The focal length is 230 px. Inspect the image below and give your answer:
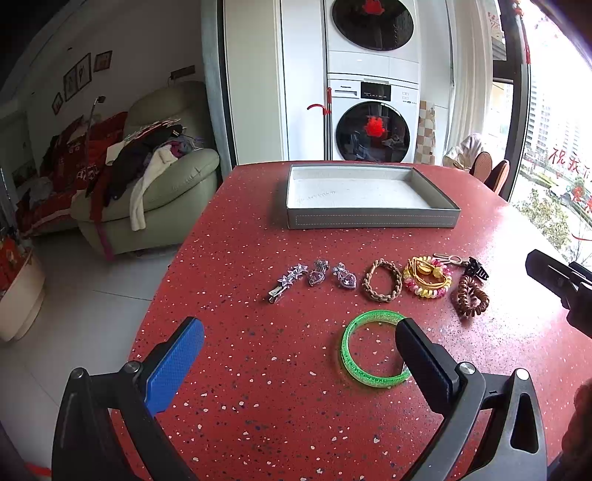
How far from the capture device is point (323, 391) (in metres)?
0.159

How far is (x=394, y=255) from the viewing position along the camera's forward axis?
0.930 ft

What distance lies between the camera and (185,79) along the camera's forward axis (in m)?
1.388

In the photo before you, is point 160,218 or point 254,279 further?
point 160,218

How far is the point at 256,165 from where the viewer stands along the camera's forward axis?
609mm

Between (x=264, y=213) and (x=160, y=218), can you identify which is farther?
(x=160, y=218)

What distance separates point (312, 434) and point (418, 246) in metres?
0.272

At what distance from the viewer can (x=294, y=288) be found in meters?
0.249

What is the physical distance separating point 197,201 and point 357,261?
0.926 metres

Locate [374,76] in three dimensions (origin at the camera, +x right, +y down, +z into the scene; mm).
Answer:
(454, -1055, 1012)

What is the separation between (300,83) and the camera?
3.671 ft

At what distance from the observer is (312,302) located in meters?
0.233

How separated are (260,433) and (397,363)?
129 millimetres

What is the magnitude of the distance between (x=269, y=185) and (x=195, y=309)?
330mm

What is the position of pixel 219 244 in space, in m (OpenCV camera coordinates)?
(-0.118, -0.013, 0.325)

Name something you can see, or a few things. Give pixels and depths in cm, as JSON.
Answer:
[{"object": "red bench", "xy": [259, 407], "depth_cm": 14.9}]

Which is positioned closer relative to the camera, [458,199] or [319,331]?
[319,331]

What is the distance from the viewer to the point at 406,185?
0.461 meters
